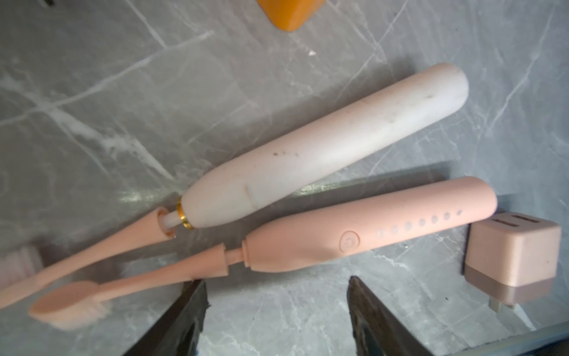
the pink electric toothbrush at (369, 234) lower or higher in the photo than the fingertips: higher
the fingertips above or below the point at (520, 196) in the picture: below
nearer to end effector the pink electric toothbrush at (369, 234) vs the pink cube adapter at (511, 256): the pink electric toothbrush
